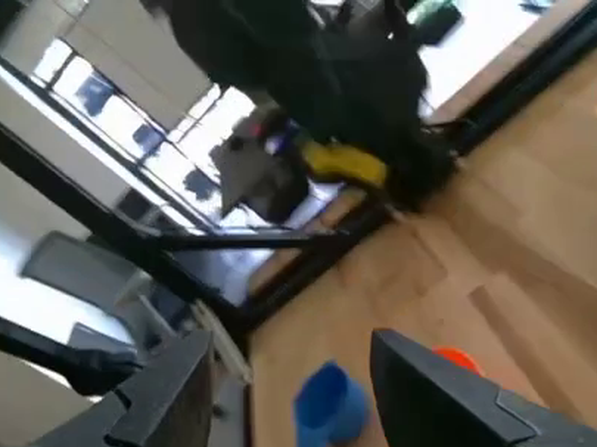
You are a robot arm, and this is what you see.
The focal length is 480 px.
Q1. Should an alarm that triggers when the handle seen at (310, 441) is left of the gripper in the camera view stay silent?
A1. Yes

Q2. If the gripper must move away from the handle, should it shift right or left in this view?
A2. Left

